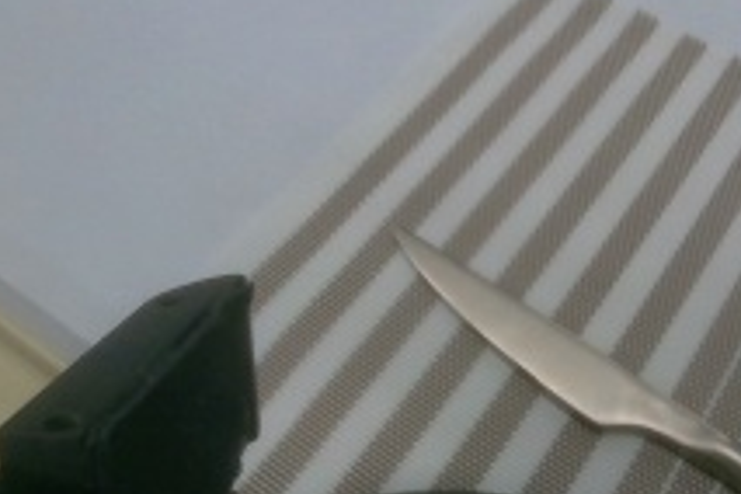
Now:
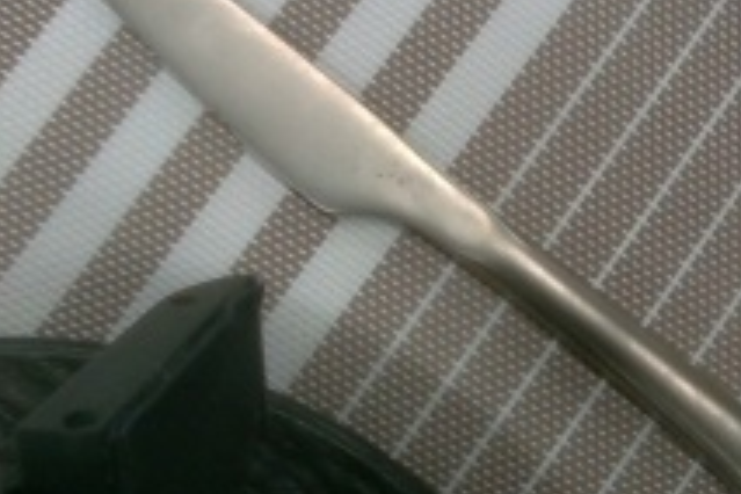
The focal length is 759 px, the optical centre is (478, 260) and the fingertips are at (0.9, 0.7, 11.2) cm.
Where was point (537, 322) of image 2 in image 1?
out of view
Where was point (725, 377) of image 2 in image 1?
out of view
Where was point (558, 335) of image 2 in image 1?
out of view
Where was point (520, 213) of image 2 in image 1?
[717, 425]
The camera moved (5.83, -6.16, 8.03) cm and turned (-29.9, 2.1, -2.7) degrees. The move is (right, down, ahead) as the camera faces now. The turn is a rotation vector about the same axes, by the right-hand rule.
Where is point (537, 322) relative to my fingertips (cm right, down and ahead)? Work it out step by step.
In image 1: out of view, so can't triangulate
Estimated depth ~ 15.3 cm
Right of the camera = (x - centre x) * depth / focal length = (537 - 478) * 15.3 / 759 = 1.2 cm
Down from the camera = (y - centre y) * depth / focal length = (322 - 260) * 15.3 / 759 = 1.2 cm
Offset = (right, down, depth) - fingertips = (1.2, 1.2, 15.3) - (0.9, 0.7, 11.2) = (0.3, 0.5, 4.1) cm
Between the fingers? no
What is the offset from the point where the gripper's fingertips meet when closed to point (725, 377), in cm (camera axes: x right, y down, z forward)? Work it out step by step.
In image 1: out of view, so can't triangulate
Estimated depth ~ 15.8 cm
Right of the camera = (x - centre x) * depth / focal length = (725 - 478) * 15.8 / 759 = 5.1 cm
Down from the camera = (y - centre y) * depth / focal length = (377 - 260) * 15.8 / 759 = 2.4 cm
Offset = (right, down, depth) - fingertips = (5.1, 2.4, 15.8) - (0.9, 0.7, 11.2) = (4.2, 1.7, 4.6) cm
Between the fingers? no
